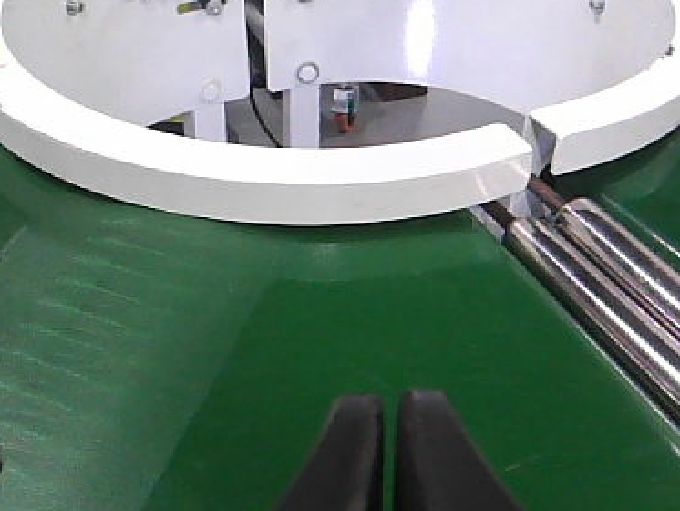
**Guess how far the point at [480, 203] is from the lens.
(1) 119 cm
(2) 59 cm**
2

**What's the depth of the point at [177, 176] in this frame?
(1) 89 cm
(2) 141 cm
(3) 56 cm**
3

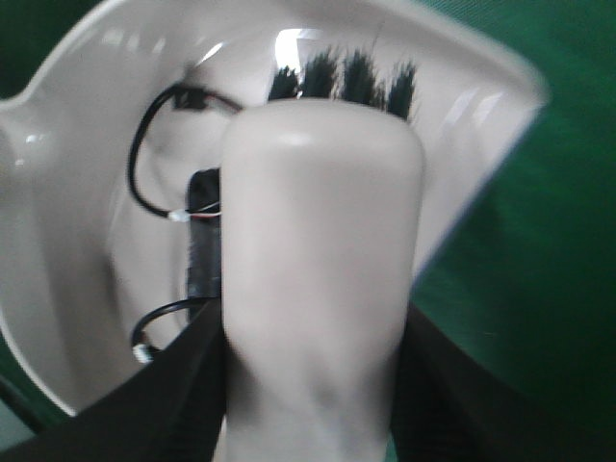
**Guess how far the point at [485, 126] is from the lens.
(1) 6 cm
(2) 3 cm
(3) 20 cm
(4) 11 cm**
3

**What's the depth of the point at [607, 200] in this frame?
(1) 11 cm
(2) 6 cm
(3) 3 cm
(4) 20 cm**
4

